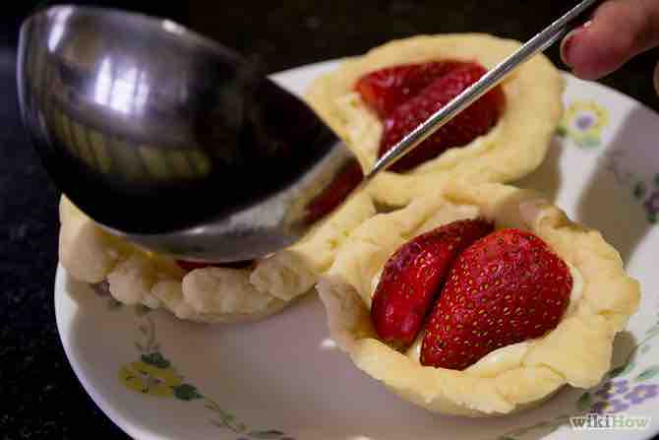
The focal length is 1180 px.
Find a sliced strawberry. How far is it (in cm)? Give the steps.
Position in the image: (496, 298)
Edge pixels: (421, 359), (553, 253)
Span in pixels = sqrt((553 - 421)^2 + (359 - 253)^2) = 169 px
Physical span: about 4.1 cm
Distance = focal length * physical span / span in pixels = 1180 * 4.1 / 169 = 28.6 cm
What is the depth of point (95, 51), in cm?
25.8
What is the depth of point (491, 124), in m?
0.353
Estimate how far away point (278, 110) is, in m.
0.257
